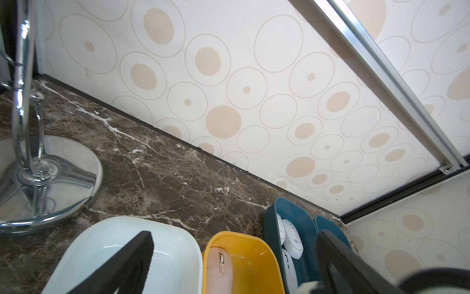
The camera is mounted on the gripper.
* **sideways move to the white mouse at (292,243):** right: 15.8 cm
* **fingertips to the white mouse at (292,243) along approach axis:** 21.6 cm
* **Up/down (gripper camera) from the tool axis to the white mouse at (292,243):** down
